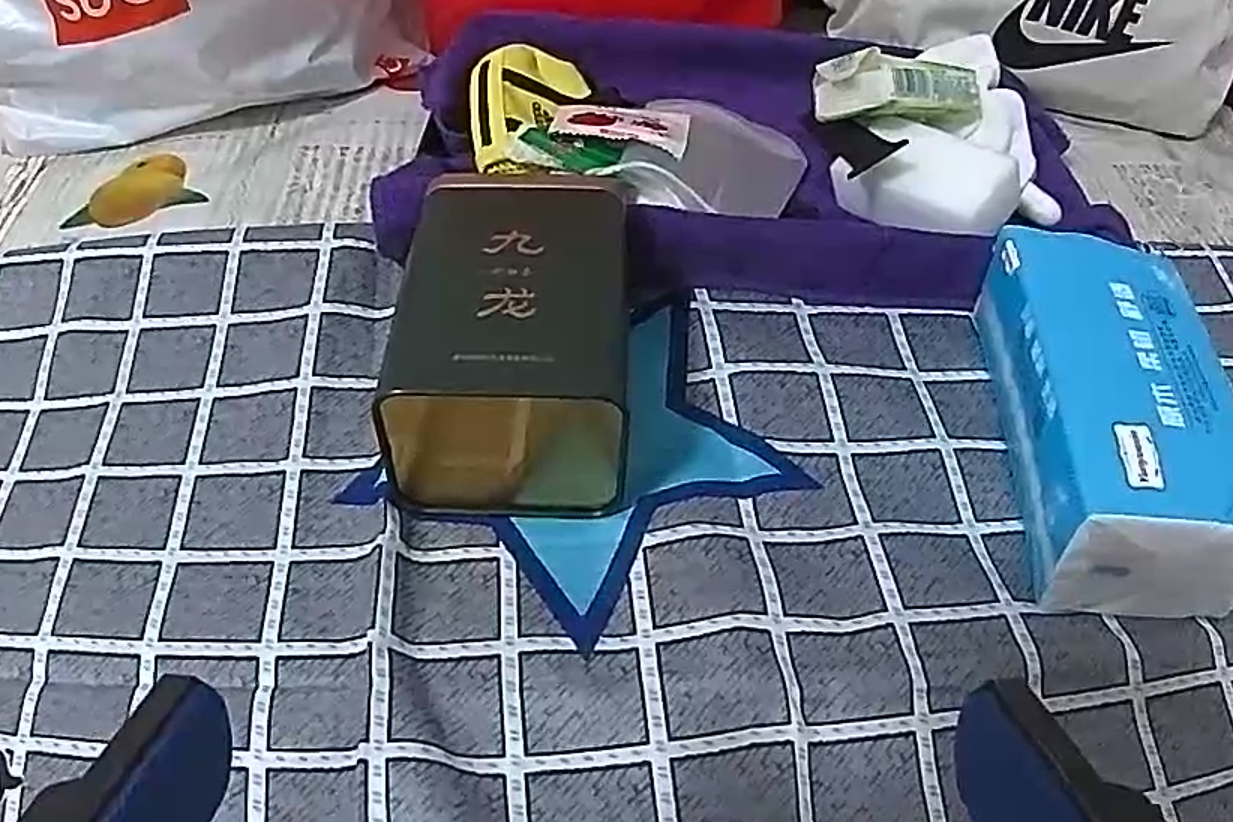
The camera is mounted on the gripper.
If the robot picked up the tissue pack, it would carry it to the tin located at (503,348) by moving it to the left in the frame.
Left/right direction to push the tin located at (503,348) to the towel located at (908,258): right.
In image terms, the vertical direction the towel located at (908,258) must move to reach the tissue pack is down.
